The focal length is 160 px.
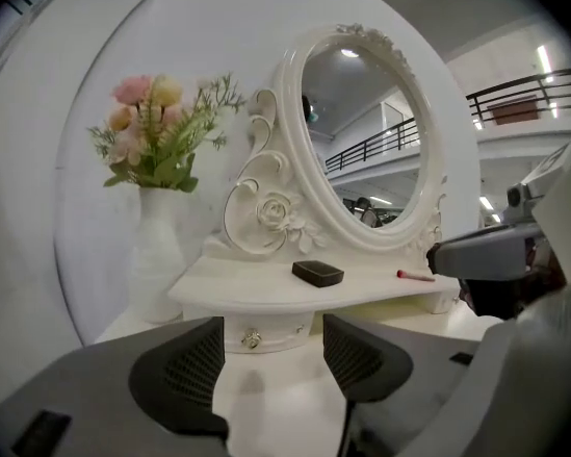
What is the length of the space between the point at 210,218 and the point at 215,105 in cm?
18.9

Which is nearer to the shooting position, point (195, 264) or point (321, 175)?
point (195, 264)

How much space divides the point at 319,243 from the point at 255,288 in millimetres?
173

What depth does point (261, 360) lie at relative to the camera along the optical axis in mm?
165

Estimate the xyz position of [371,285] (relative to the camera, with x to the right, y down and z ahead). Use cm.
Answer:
(15.0, 9.7, 24.6)

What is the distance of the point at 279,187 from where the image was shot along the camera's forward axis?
0.908 feet

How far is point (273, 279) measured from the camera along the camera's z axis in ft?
0.721

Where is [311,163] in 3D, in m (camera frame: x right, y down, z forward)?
(0.048, -0.117, 0.274)

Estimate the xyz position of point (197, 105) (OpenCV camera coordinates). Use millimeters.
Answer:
(-94, -137, 132)

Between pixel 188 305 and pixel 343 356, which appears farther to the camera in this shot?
pixel 188 305

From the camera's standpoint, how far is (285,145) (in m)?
0.263

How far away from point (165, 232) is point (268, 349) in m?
0.216

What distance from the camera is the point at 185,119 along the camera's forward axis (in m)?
0.131

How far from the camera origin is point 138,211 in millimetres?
167

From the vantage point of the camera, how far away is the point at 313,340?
0.217 meters

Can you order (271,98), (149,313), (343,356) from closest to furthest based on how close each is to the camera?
(343,356) < (149,313) < (271,98)

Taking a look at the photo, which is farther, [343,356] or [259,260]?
[259,260]

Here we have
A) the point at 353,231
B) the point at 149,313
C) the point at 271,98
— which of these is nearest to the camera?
the point at 149,313

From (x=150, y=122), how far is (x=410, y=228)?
54.8 cm

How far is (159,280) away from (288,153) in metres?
0.286

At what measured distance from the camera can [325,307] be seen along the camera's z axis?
0.582 feet

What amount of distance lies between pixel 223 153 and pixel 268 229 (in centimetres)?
16.7

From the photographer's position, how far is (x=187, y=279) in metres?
0.169
